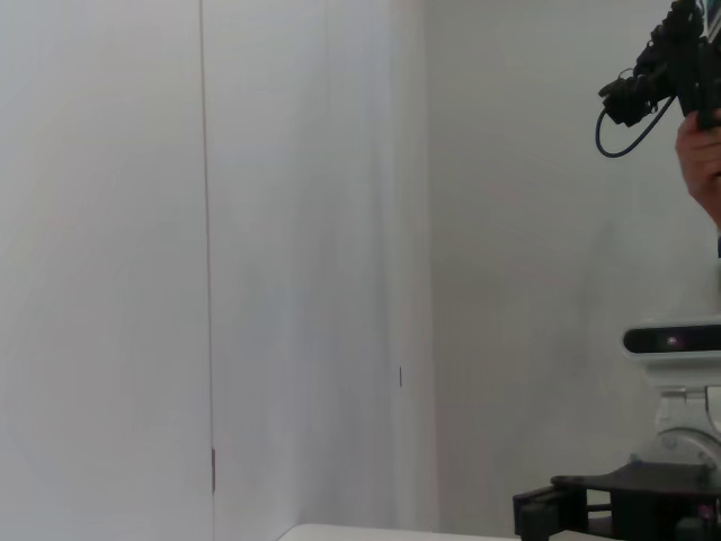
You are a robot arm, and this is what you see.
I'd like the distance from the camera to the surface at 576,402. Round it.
Depth: 158 centimeters.
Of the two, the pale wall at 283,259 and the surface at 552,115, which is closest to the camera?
The pale wall at 283,259 is in front.
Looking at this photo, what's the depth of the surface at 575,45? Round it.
160 centimeters, roughly.
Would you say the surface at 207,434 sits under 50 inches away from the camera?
yes
